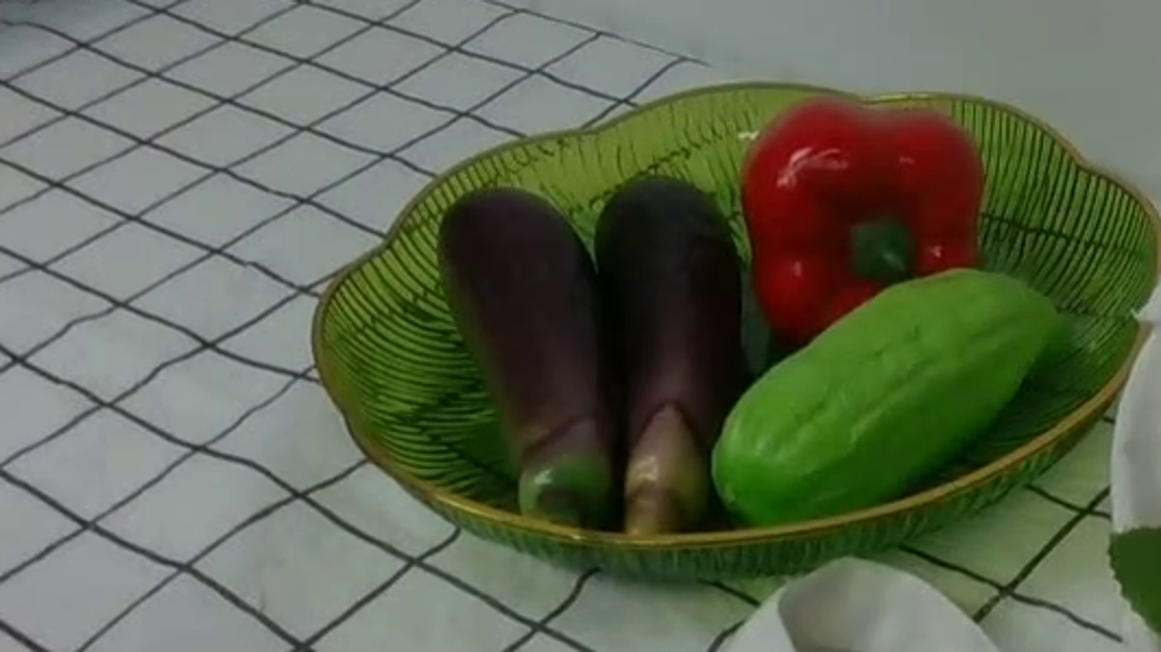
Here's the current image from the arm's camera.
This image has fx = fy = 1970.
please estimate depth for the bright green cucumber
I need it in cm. About 49.2 centimetres
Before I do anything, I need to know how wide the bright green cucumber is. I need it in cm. About 4.5 centimetres
